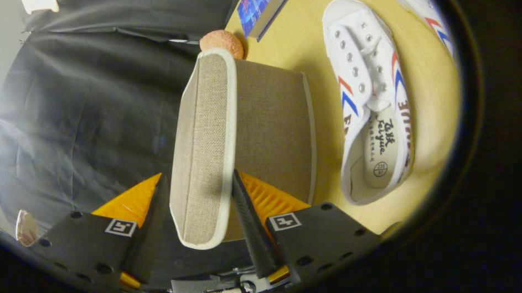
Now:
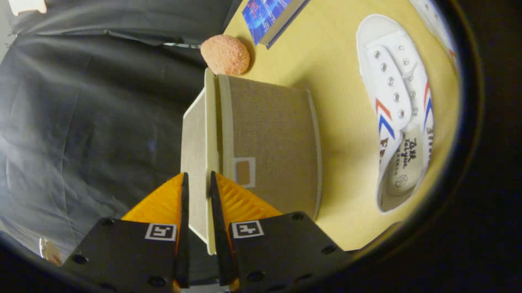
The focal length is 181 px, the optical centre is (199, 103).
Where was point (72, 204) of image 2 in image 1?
[78, 189]
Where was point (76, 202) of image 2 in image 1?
[82, 186]
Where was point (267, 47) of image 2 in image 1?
[257, 40]
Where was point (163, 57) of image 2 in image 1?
[167, 53]
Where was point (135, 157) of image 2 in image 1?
[139, 145]
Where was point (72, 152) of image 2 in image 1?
[81, 140]
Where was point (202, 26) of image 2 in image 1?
[205, 24]
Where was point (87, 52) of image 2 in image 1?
[97, 48]
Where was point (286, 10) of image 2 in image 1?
[270, 4]
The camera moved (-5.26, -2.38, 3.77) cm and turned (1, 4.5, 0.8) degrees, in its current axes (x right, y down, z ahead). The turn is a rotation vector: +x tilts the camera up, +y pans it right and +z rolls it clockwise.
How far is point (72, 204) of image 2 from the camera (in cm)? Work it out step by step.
Match in image 1: (78, 189)
Lens distortion: too large to triangulate
Estimated depth ≈ 50.5 cm
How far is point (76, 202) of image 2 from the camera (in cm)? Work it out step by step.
Match in image 1: (82, 186)
Lens distortion: too large to triangulate
Estimated depth ≈ 51.5 cm
